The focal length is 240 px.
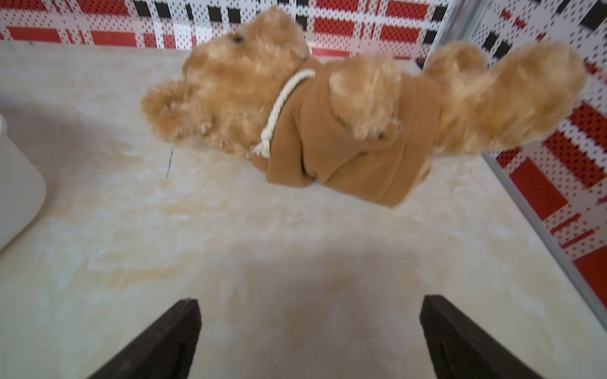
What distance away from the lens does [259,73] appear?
7.25 inches

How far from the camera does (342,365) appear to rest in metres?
0.160

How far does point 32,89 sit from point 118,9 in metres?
0.167

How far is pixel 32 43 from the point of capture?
0.365 metres

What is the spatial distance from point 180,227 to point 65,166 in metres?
0.135

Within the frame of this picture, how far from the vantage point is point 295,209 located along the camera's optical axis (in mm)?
229

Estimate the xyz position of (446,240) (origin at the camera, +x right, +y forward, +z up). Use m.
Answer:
(0.132, 0.223, -0.043)

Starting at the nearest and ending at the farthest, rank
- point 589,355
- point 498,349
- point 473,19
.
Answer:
point 498,349 → point 589,355 → point 473,19

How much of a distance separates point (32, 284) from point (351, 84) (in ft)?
0.798

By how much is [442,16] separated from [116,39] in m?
0.552

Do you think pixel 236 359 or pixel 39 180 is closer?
pixel 236 359

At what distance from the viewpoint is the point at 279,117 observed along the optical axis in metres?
0.184

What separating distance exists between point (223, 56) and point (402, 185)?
16.9 centimetres

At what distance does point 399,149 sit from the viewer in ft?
0.567

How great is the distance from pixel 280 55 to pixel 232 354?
0.202 meters

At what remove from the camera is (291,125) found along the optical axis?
18.0cm

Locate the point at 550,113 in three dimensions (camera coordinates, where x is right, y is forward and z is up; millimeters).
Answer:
(172, 165, 49)

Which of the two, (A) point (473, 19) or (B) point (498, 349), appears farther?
(A) point (473, 19)

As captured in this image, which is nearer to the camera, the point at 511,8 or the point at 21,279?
the point at 21,279

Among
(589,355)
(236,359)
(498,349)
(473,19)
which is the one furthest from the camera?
(473,19)

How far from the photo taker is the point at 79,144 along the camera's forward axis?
0.820ft

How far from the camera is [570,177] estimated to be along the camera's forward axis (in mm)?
273

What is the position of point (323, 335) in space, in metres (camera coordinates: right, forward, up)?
(0.014, 0.169, -0.093)
